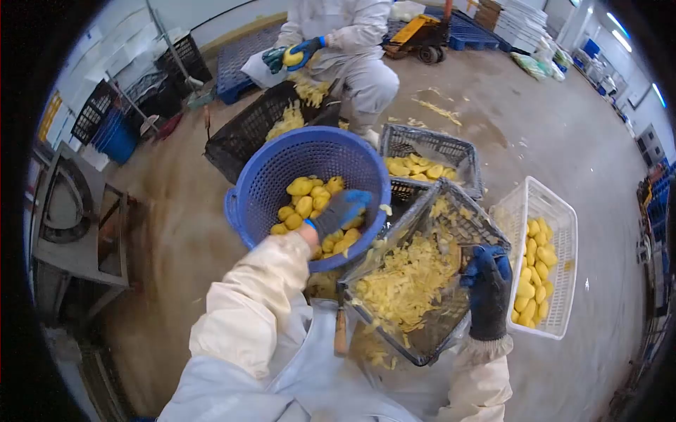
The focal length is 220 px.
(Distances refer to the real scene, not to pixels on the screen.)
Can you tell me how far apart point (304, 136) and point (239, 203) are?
30.2 cm

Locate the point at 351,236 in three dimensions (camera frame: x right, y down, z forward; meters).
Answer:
(-0.013, 0.047, 0.899)

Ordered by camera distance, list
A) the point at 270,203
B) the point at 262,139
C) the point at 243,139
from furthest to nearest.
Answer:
the point at 262,139
the point at 243,139
the point at 270,203

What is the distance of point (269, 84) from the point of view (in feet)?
2.680

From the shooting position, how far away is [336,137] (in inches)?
25.99

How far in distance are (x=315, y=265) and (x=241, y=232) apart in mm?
227

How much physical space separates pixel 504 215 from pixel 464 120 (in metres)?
0.807

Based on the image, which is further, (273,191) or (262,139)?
(262,139)

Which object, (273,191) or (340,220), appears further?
(273,191)

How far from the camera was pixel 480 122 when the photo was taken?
4.213ft

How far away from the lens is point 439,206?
2.454 feet

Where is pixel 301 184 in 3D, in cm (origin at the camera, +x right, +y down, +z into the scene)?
(-21.5, -16.4, 84.6)

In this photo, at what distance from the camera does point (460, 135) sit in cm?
118.2

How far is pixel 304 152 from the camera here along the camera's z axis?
2.451 feet

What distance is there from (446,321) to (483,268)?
0.434 m

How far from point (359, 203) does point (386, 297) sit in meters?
0.425

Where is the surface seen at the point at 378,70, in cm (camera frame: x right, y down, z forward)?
(9.1, -59.4, 67.5)

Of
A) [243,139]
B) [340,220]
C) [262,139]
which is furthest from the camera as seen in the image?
[262,139]

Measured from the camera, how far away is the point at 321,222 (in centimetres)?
40.3

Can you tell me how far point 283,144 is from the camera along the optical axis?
2.199ft

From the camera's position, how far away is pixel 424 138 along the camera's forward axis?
2.899 feet

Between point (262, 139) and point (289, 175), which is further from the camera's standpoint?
point (262, 139)

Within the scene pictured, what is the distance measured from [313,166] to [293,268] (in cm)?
59.2
